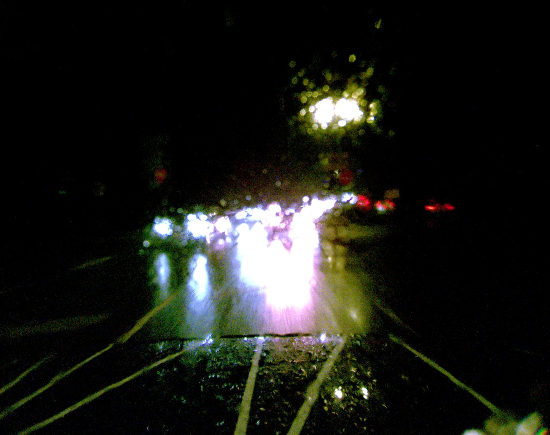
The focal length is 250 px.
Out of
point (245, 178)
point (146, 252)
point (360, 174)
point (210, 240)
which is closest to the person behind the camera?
point (146, 252)

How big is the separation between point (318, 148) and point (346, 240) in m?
5.12

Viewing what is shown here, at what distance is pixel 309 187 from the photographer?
13463 millimetres

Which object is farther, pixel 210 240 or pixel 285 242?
pixel 285 242

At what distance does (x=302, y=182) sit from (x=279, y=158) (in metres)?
1.79

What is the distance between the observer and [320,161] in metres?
13.2

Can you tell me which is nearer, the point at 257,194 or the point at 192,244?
the point at 192,244

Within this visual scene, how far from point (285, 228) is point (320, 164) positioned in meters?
3.85

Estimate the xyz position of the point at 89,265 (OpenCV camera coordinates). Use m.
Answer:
(-5.43, 1.38, 7.11)

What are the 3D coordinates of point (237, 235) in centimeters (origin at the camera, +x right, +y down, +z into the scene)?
(-205, 97, 1347)

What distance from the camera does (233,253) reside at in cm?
854

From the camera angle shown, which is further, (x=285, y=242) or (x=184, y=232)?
(x=285, y=242)

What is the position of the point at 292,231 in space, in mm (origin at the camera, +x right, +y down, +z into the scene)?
(930, 734, 13378)

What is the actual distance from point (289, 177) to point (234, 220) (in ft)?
40.5

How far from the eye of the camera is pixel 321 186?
13330 millimetres

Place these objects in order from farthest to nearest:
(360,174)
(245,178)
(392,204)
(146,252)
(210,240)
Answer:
(245,178), (392,204), (360,174), (210,240), (146,252)

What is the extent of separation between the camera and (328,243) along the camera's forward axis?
403 inches

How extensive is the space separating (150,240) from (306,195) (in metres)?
8.09

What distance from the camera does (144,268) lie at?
22.3 feet

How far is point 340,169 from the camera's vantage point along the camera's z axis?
13.2 m

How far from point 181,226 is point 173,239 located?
520mm

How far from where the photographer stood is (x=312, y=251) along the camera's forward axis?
8.92 meters

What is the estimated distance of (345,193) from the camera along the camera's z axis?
24.1 metres
